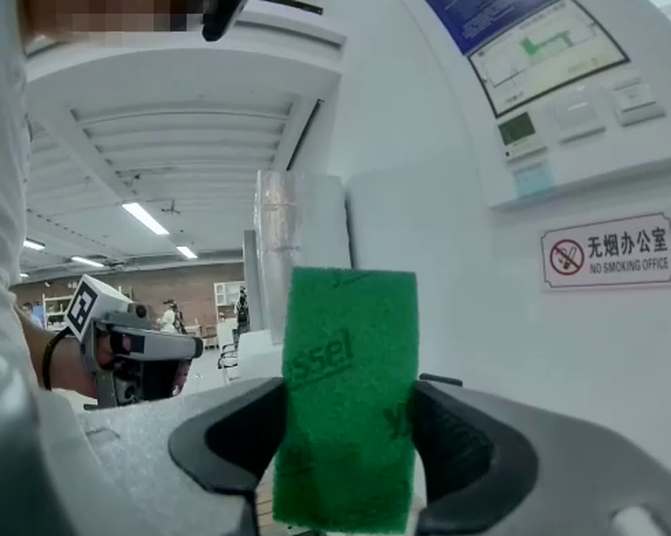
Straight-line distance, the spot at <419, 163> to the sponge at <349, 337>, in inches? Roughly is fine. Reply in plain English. The distance separating the spot at <419, 163> and the sponge at <349, 337> is roughly 25 in.
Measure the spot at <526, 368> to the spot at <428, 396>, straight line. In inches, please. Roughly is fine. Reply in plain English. As the crow flies, the spot at <526, 368> to the spot at <428, 396> is 18 in.
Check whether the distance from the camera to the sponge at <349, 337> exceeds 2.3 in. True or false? true
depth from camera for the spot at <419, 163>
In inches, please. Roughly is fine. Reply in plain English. From the lens, the spot at <419, 163> is about 22 in away.
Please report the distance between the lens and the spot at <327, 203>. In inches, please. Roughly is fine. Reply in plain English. In camera coordinates, the spot at <327, 203> has a depth of 35 in.
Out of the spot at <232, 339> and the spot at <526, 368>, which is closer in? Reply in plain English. Of the spot at <232, 339> and the spot at <526, 368>, the shallower in depth is the spot at <526, 368>.
